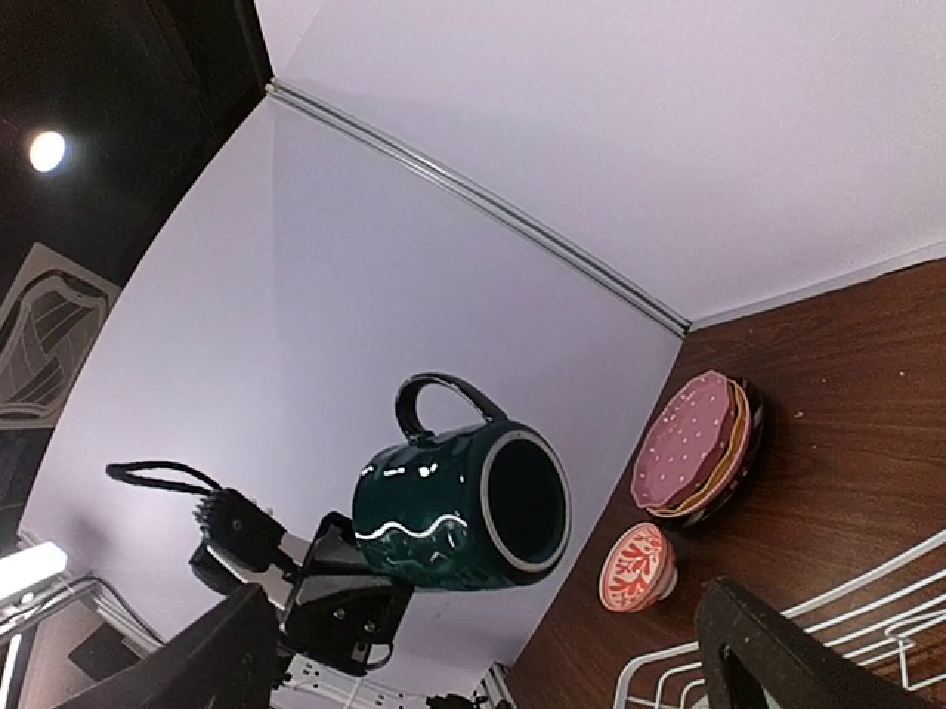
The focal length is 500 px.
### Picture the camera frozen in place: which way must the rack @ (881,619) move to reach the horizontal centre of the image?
left

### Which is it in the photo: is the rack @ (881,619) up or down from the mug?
down

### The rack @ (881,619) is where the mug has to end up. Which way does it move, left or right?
right

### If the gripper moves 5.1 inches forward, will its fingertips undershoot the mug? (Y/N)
N

